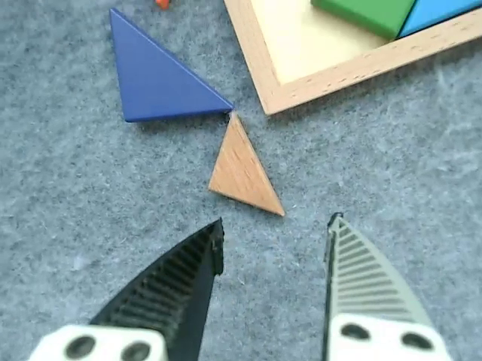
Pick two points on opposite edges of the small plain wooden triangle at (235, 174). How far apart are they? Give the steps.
Real size: about 2.7 cm
Opposite edges: (208, 188), (261, 162)
Size in pixels = sqrt((261 - 208)^2 + (188 - 162)^2) = 59 px
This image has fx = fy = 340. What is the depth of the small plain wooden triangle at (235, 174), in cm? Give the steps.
Depth = focal length * real size / size in pixels = 340 * 2.7 / 59 = 15.6 cm
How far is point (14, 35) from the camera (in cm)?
15.5
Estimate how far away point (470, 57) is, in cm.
13.4
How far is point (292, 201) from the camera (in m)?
0.150
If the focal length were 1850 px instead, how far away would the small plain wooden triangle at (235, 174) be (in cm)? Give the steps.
Depth = focal length * real size / size in pixels = 1850 * 2.7 / 59 = 84.7 cm
